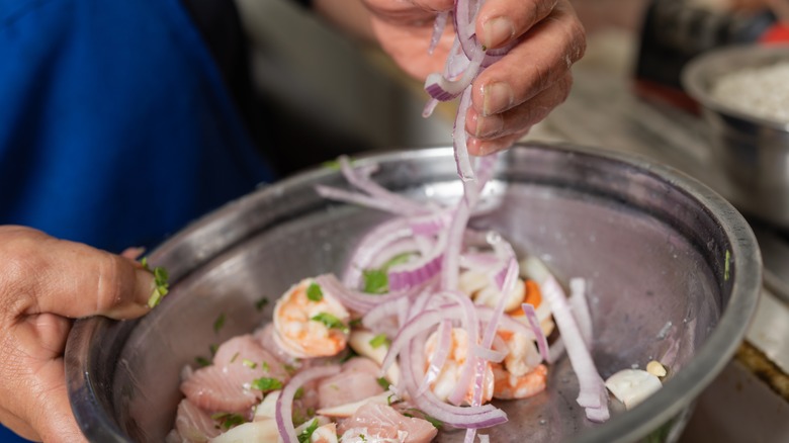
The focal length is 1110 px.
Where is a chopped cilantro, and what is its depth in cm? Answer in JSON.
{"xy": [157, 283], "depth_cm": 46.8}
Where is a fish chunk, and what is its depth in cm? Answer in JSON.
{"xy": [234, 376], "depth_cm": 47.6}
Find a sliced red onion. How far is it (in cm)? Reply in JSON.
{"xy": [577, 352], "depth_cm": 47.3}
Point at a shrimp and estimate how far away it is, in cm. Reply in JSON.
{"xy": [310, 322], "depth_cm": 48.0}
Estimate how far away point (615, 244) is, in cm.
49.4
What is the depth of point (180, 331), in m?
0.491
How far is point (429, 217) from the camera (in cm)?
52.3
